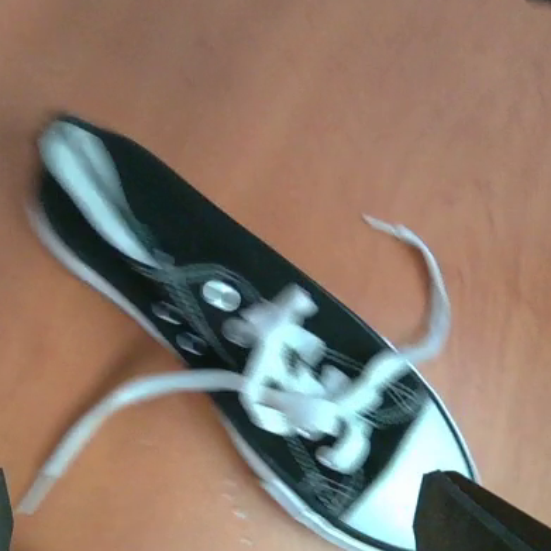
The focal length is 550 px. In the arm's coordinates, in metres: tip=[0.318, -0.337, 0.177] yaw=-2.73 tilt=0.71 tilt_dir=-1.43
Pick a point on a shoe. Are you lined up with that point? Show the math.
Shoe: pixel (293, 381)
Where the gripper would land, going straight down: (132, 467)
Error right in the image: about 0.057 m
Error up in the image: about 0.034 m
Image right, in the arm's axes = (cos(yaw), sin(yaw)) = (cos(-2.73), sin(-2.73)) = (-0.916, -0.400)
Image up, in the arm's axes = (-sin(yaw), cos(yaw)) = (0.400, -0.916)
Move = error right * image right + error up * image up = 0.057 * (-0.916, -0.400) + 0.034 * (0.400, -0.916) = (-0.039, -0.054) m
Target = tip + move = (0.318, -0.337) + (-0.039, -0.054) = (0.279, -0.391) m
Length of the move = sqrt((-0.039)^2 + (-0.054)^2) = 0.067 m
Lined up (within 0.02 m)? 0.067 >= 0.02, so no
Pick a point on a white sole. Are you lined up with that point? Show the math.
White sole: pixel (293, 506)
Where the gripper would land, going straight down: (132, 467)
Error right in the image: about 0.068 m
Error up in the image: about -0.016 m
Image right, in the arm's axes = (cos(yaw), sin(yaw)) = (cos(-2.73), sin(-2.73)) = (-0.916, -0.400)
Image up, in the arm's axes = (-sin(yaw), cos(yaw)) = (0.400, -0.916)
Move = error right * image right + error up * image up = 0.068 * (-0.916, -0.400) + (-0.016) * (0.400, -0.916) = (-0.069, -0.013) m
Target = tip + move = (0.318, -0.337) + (-0.069, -0.013) = (0.249, -0.350) m
Length of the move = sqrt((-0.069)^2 + (-0.013)^2) = 0.070 m
Lined up (within 0.02 m)? 0.070 >= 0.02, so no
